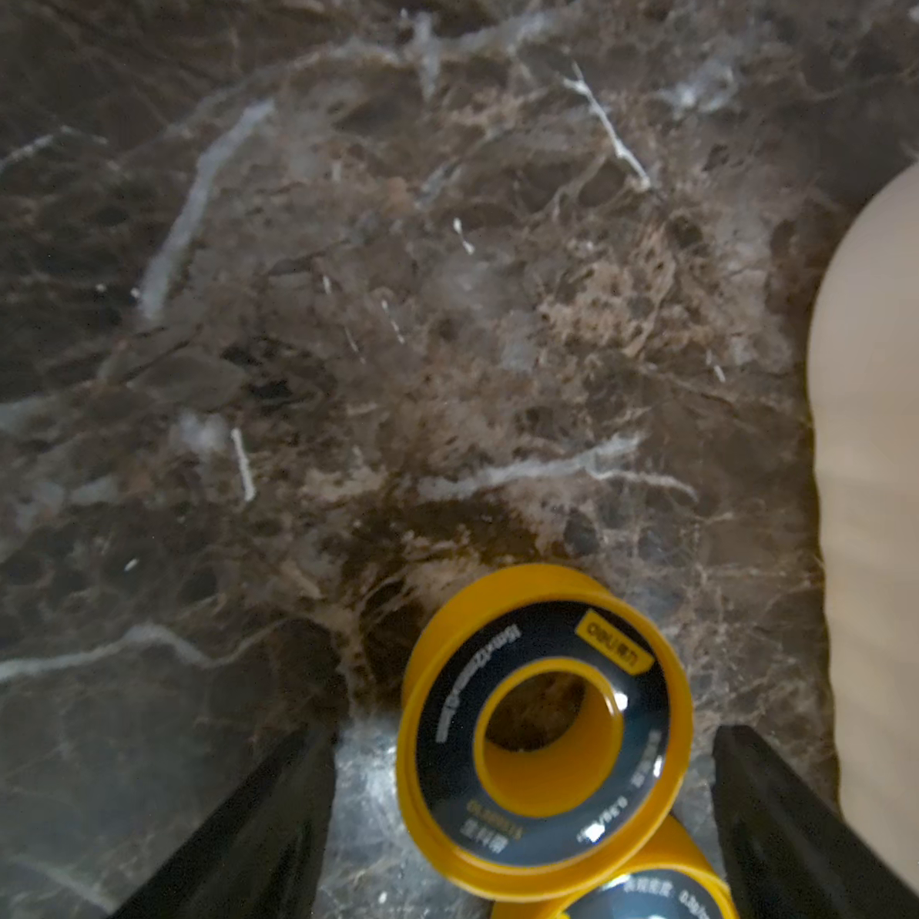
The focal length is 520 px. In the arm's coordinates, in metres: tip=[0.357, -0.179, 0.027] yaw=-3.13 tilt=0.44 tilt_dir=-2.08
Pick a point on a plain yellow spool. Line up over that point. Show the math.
Plain yellow spool: pixel (527, 823)
Spot straight below the gripper: (502, 704)
Gap right in the picture ≈ 0.001 m
Gap up in the picture ≈ -0.014 m
Picture right, in the arm's axes = (cos(yaw), sin(yaw)) = (cos(-3.13), sin(-3.13)) = (-1.000, -0.012)
Picture up, in the arm's axes = (-sin(yaw), cos(yaw)) = (0.012, -1.000)
Move = gap right × picture right + gap up × picture up = 0.001 × (-1.000, -0.012) + (-0.014) × (0.012, -1.000) = (-0.001, 0.014) m
Target = tip + move = (0.357, -0.179) + (-0.001, 0.014) = (0.356, -0.165) m
Distance to move = √((-0.001)² + 0.014²) = 0.014 m
Lined up to begin with (within 0.02 m)? 0.014 < 0.02, so yes
